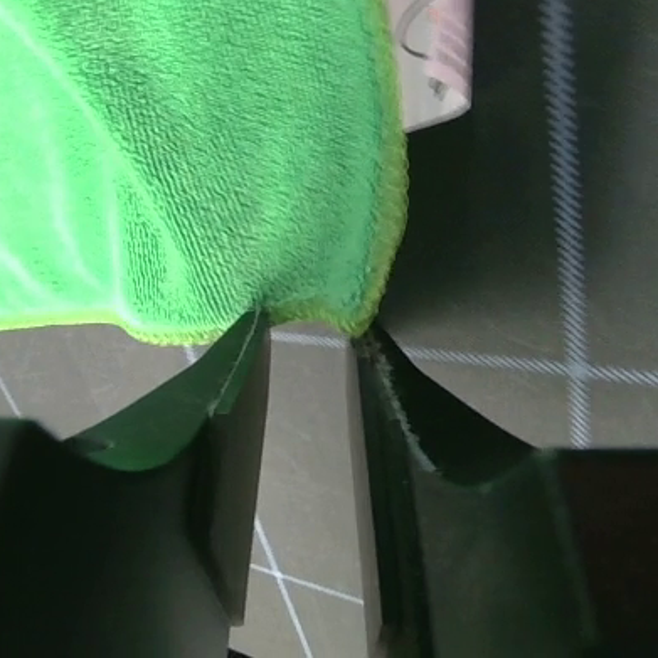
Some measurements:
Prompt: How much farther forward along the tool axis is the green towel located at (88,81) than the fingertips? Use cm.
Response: Close to 3.8 cm.

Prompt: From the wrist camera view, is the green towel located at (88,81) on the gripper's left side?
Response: Yep.

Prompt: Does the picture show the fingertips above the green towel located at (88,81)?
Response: Nope.

